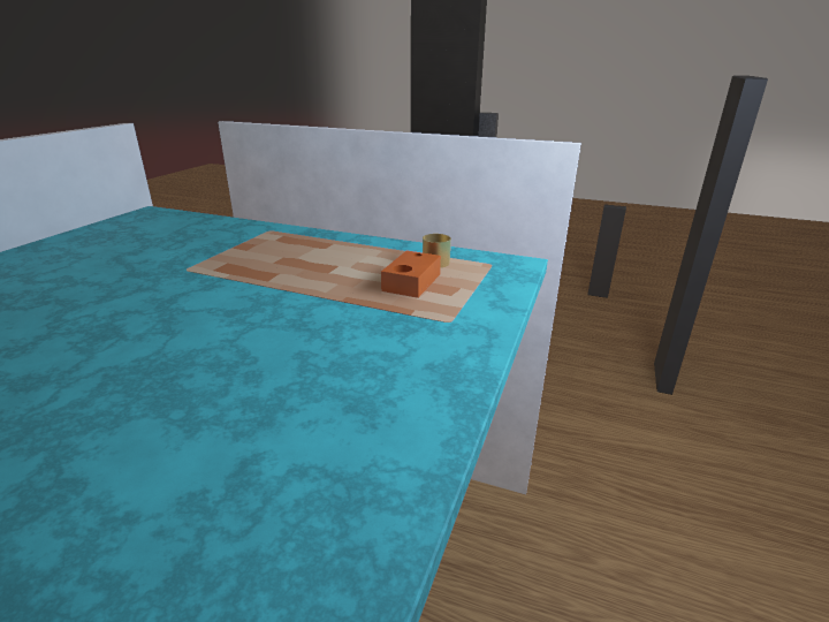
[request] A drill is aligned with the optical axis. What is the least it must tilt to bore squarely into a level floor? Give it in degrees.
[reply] 63 deg.
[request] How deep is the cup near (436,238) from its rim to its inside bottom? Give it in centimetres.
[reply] 4 cm.
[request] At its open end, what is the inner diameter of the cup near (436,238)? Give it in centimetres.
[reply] 5 cm.
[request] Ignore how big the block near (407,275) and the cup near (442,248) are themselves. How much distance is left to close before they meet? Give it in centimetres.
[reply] 2 cm.
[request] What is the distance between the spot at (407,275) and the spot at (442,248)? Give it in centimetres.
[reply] 13 cm.
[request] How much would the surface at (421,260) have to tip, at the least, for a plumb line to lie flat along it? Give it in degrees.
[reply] 88 deg.
